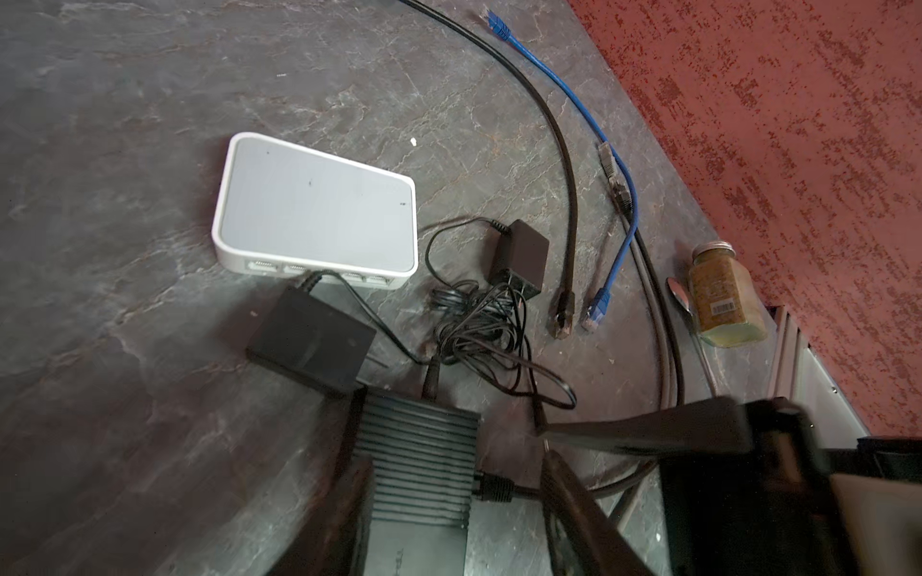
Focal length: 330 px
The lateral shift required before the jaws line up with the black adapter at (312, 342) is 67 mm left.
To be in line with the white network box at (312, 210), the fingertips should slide 78 mm left.
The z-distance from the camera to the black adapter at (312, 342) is 153 mm.
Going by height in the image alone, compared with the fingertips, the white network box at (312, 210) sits higher.
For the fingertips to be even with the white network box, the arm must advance 117 mm.
